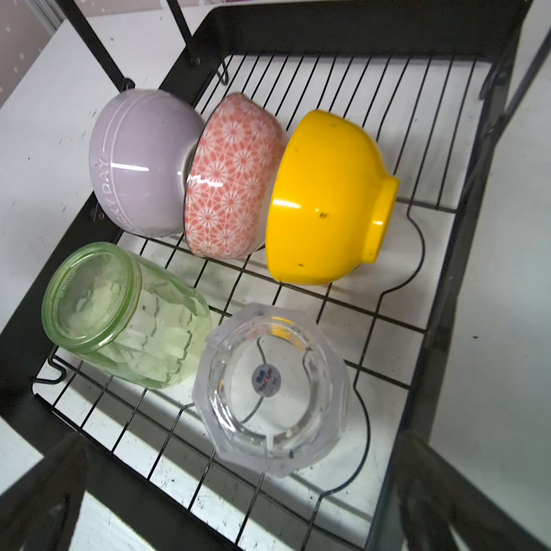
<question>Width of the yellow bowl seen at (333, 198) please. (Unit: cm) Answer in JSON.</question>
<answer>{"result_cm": 6.8}</answer>
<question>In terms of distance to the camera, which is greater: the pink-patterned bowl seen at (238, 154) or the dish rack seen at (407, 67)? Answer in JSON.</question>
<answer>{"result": "dish rack"}</answer>
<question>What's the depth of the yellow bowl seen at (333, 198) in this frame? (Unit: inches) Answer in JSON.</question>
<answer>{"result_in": 6.5}</answer>
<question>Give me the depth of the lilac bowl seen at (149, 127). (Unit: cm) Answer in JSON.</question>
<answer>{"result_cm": 21.8}</answer>
